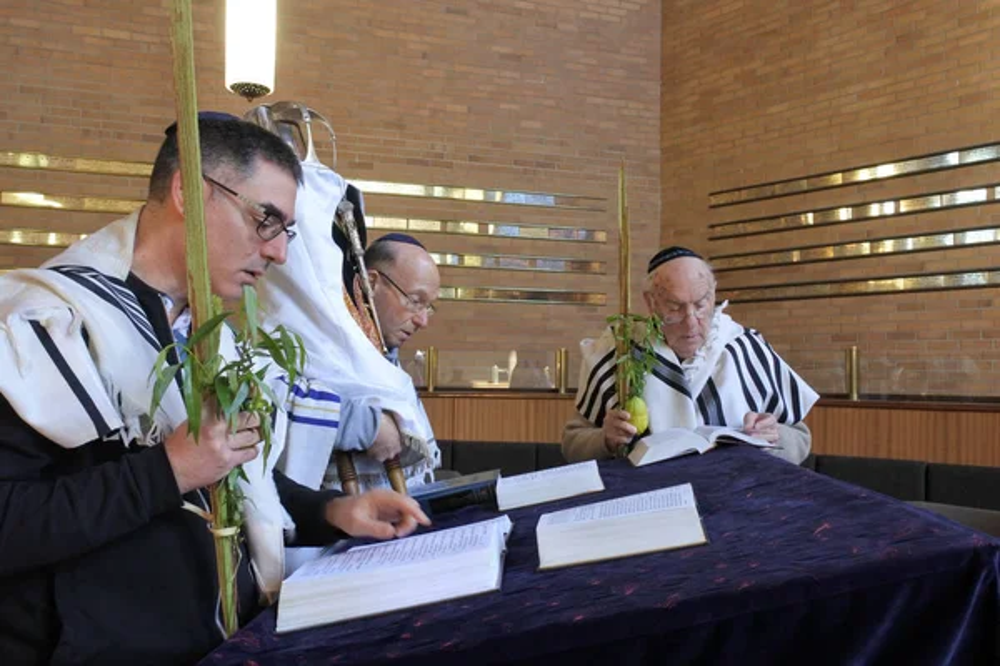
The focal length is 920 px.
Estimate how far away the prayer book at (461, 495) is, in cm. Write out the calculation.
Edges: (410, 493), (500, 477)
True size ≈ 20.9 cm
Size in pixels = sqrt((500 - 410)^2 + (493 - 477)^2) = 91 px
Distance from the camera = focal length * true size / size in pixels = 920 * 20.9 / 91 = 211.3 cm
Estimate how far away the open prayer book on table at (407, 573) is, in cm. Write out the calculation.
Edges: (277, 598), (505, 551)
True size ≈ 31.3 cm
Size in pixels = sqrt((505 - 277)^2 + (598 - 551)^2) = 233 px
Distance from the camera = focal length * true size / size in pixels = 920 * 31.3 / 233 = 123.6 cm
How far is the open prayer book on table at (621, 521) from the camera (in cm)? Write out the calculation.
Edges: (536, 542), (698, 513)
True size ≈ 25.6 cm
Size in pixels = sqrt((698 - 536)^2 + (542 - 513)^2) = 165 px
Distance from the camera = focal length * true size / size in pixels = 920 * 25.6 / 165 = 142.7 cm
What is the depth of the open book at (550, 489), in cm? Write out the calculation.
Edges: (495, 495), (600, 475)
True size ≈ 24.9 cm
Size in pixels = sqrt((600 - 495)^2 + (495 - 475)^2) = 107 px
Distance from the camera = focal length * true size / size in pixels = 920 * 24.9 / 107 = 214.1 cm
